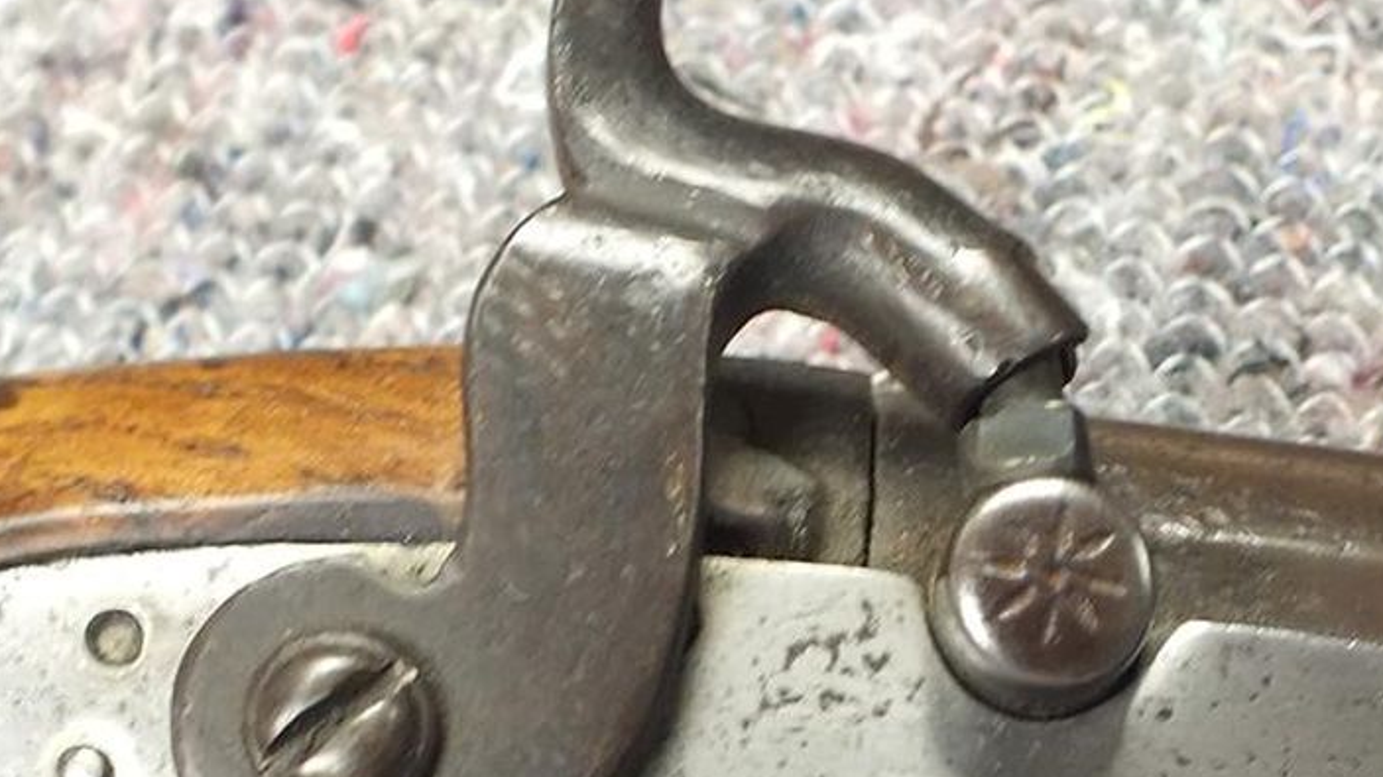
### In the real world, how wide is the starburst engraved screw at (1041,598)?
0.012 metres

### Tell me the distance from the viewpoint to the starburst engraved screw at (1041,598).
0.182 metres

